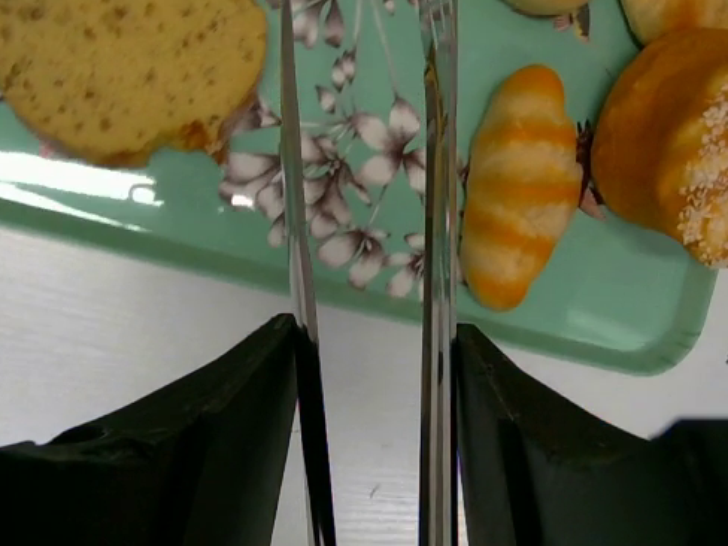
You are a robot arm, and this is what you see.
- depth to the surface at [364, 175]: 11.9 inches.
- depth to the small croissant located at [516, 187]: 11.5 inches.
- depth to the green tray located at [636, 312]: 14.3 inches.
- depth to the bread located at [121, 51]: 9.6 inches.
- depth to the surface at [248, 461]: 4.0 inches.
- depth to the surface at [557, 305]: 13.6 inches.
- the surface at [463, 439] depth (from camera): 4.5 inches.
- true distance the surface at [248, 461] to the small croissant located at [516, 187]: 8.9 inches.
